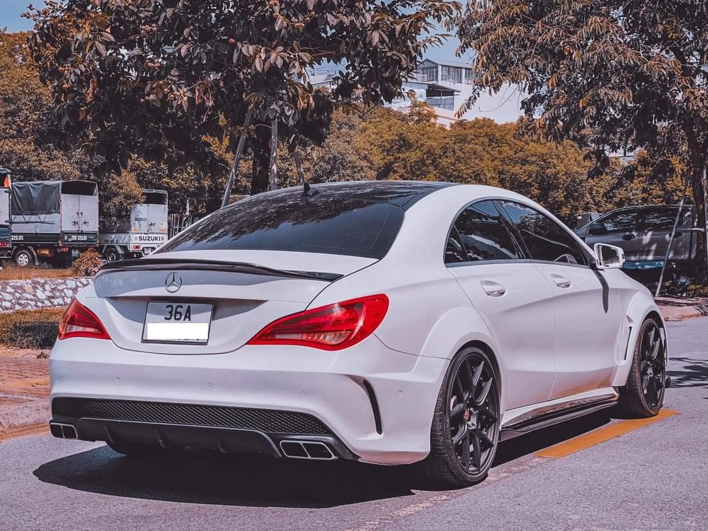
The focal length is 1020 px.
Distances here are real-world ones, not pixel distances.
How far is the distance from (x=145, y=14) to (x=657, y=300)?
478 inches

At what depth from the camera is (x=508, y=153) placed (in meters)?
63.5

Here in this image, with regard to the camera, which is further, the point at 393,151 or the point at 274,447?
the point at 393,151

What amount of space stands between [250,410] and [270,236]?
1115mm

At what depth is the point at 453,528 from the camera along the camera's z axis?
428 cm

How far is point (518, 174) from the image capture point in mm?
62344

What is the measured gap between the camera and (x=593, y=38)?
17.6 metres

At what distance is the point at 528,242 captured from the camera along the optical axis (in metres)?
6.08

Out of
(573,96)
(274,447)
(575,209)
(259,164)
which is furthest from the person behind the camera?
(575,209)

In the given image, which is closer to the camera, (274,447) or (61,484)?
(274,447)

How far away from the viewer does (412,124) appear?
6881 cm

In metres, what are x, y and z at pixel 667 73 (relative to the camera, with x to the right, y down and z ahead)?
(5.41, -3.31, 17.58)

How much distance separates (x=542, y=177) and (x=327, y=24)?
53611 mm

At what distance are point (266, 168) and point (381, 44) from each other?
2.22m

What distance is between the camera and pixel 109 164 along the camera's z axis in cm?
1105

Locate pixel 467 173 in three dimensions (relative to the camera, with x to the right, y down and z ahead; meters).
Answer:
(6.96, -5.64, 62.41)

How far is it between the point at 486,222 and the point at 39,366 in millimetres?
5328

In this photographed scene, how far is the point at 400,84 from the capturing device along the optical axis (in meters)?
10.7

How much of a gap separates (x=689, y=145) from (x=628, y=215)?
1942mm

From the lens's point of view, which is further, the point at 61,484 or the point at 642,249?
the point at 642,249

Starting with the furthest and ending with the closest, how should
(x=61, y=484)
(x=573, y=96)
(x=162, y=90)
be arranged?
(x=573, y=96), (x=162, y=90), (x=61, y=484)

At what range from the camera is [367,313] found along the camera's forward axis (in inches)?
175

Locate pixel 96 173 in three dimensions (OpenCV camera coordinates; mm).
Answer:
(-2752, -983, 10875)
